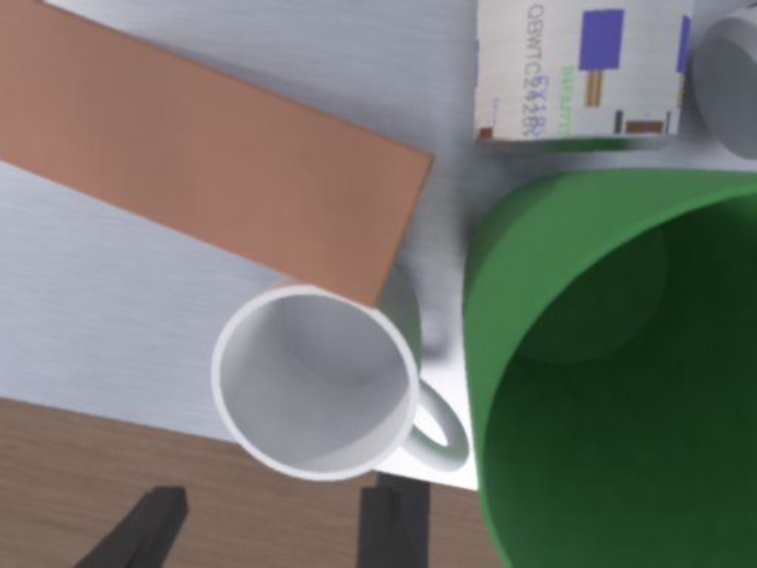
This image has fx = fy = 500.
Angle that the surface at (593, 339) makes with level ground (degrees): 0
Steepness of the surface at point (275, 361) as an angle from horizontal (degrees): 88
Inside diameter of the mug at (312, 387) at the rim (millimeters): 67
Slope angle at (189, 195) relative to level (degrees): 0
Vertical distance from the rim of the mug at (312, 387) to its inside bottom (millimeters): 67
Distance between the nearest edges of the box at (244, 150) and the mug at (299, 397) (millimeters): 5
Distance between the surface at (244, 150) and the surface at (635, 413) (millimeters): 161
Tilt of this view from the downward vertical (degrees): 16
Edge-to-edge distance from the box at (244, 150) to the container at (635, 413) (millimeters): 23
